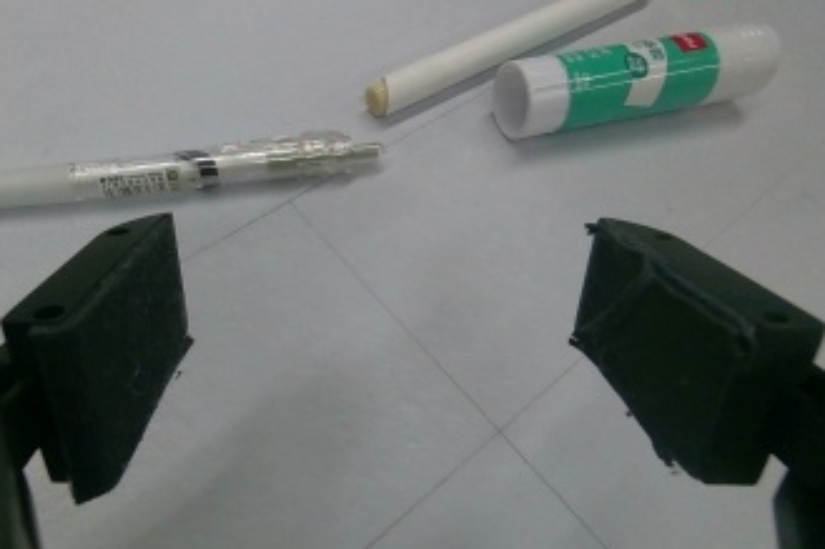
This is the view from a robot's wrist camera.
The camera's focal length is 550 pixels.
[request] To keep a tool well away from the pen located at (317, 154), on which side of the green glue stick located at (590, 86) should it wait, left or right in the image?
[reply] Right.
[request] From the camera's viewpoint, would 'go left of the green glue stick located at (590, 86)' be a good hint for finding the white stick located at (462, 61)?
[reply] Yes.
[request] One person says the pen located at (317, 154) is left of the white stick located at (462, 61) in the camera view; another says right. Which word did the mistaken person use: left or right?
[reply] Right.
